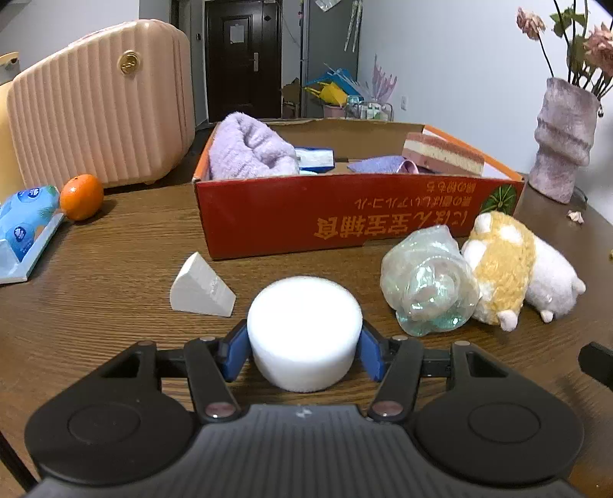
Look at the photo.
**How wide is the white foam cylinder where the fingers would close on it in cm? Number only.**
5.1

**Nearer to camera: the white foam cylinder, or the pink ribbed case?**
white foam cylinder

